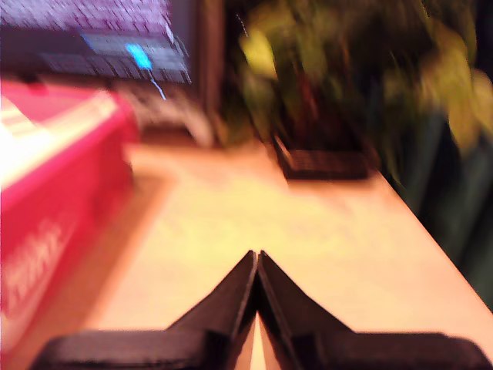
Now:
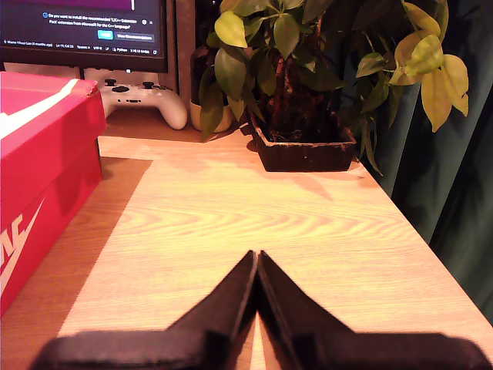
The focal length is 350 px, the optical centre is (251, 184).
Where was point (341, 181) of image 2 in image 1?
[361, 190]
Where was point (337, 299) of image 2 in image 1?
[356, 310]
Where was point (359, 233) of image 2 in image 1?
[379, 244]
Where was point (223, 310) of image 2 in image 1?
on the gripper
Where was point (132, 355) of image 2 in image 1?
on the gripper
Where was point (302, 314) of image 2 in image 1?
on the gripper
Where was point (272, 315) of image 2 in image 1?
on the gripper
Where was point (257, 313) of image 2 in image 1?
on the gripper
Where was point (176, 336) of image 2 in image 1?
on the gripper
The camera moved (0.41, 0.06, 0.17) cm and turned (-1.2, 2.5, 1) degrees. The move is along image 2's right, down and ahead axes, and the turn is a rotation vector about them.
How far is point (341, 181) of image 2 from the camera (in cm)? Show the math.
In image 1: (361, 190)
Lens distortion: small
Corrected for the turn = (361, 190) rotated by (1.2, -2.5, -1) degrees = (344, 181)
Shift in x = 344 - 341 = 3 px, too small to triangulate
Depth ≈ 46.1 cm
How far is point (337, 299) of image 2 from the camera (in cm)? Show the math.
In image 1: (356, 310)
Lens distortion: small
Corrected for the turn = (356, 310) rotated by (1.2, -2.5, -1) degrees = (341, 299)
Shift in x = 341 - 337 = 4 px, too small to triangulate
Depth ≈ 29.2 cm
